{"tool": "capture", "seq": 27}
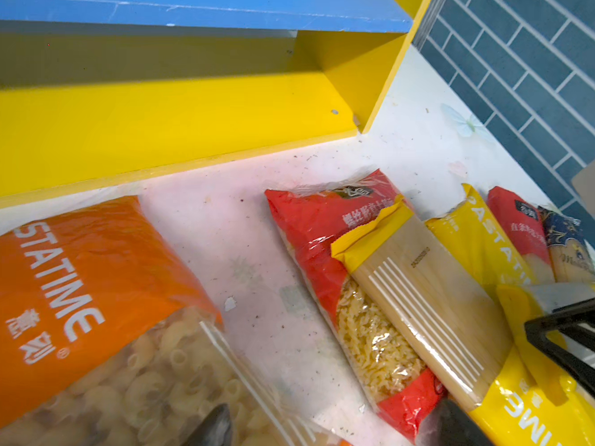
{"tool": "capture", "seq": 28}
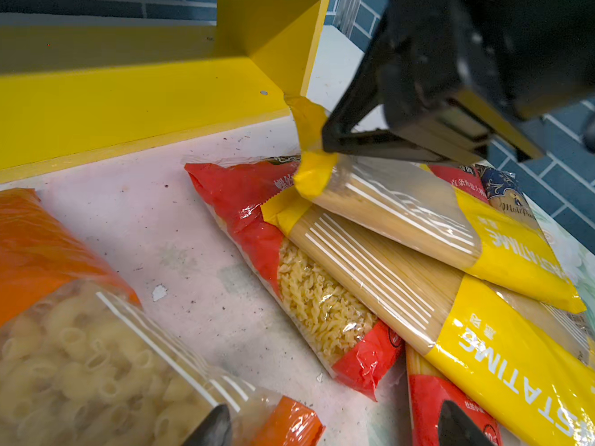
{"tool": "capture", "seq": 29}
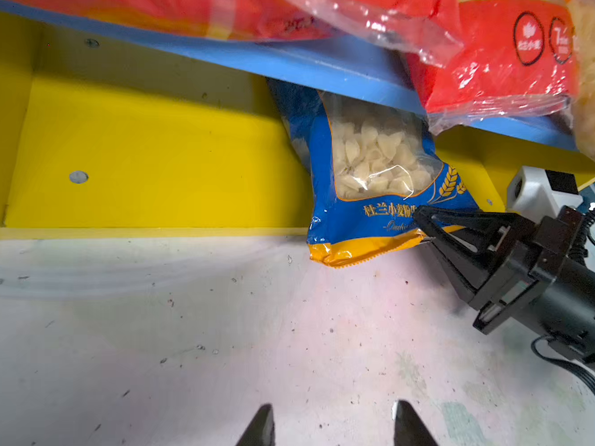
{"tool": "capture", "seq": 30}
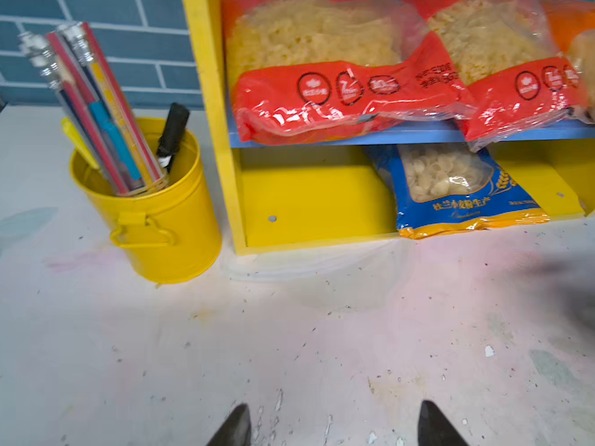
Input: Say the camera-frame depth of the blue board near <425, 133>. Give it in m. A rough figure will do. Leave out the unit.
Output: 0.25
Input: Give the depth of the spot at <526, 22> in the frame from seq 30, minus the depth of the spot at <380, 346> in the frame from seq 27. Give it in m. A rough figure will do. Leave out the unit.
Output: 0.04
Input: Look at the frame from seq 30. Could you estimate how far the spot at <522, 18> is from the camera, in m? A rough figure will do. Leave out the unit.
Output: 0.27
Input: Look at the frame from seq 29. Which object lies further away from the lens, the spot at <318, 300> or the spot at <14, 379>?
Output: spot at <318, 300>
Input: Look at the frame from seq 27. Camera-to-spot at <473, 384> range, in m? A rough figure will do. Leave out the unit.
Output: 0.21
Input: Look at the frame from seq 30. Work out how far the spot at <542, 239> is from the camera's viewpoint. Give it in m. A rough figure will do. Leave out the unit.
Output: 0.37
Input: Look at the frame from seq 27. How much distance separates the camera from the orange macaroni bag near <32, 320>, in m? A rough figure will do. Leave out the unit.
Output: 0.16
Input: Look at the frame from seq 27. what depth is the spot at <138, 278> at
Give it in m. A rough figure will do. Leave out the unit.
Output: 0.19
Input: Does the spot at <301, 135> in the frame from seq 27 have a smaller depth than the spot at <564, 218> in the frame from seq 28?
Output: Yes
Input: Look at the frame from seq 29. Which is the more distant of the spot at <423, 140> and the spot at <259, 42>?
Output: spot at <423, 140>
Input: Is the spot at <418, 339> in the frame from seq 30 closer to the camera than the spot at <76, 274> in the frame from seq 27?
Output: No
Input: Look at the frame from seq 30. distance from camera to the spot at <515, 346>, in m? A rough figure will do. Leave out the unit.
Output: 0.28
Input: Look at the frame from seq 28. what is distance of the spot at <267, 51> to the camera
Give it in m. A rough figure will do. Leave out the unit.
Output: 0.43
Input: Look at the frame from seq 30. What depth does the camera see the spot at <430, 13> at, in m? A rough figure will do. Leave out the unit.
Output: 0.28
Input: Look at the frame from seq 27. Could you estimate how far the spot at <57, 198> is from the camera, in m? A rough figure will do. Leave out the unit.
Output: 0.28
